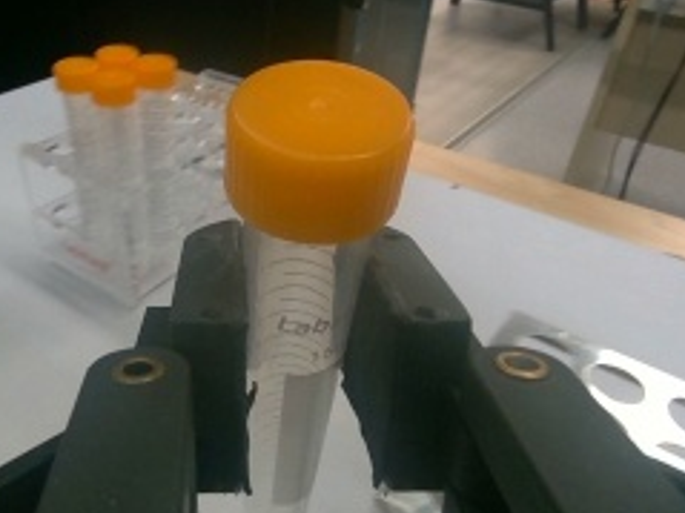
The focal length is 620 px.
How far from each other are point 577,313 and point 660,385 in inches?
5.95

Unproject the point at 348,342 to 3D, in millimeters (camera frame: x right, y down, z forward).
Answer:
(1, 13, 96)

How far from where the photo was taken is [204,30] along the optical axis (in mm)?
1384

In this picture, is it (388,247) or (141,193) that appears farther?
(141,193)

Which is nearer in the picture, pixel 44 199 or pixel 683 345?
pixel 44 199

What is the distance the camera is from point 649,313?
37.2cm

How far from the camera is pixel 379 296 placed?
85mm

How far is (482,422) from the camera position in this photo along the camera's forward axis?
0.07 m

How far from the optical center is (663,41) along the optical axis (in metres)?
1.40

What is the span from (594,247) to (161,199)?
0.907ft

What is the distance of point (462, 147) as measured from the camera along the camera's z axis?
7.274 ft

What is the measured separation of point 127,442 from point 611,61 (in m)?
1.60

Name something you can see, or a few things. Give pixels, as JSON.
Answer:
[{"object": "clear plastic tube", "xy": [293, 368]}]

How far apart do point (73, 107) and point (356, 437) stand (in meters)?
0.20

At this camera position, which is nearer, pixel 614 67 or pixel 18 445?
pixel 18 445

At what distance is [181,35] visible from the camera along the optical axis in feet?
4.46

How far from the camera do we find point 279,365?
90 millimetres

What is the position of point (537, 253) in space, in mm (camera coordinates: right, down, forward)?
(120, -1, 412)
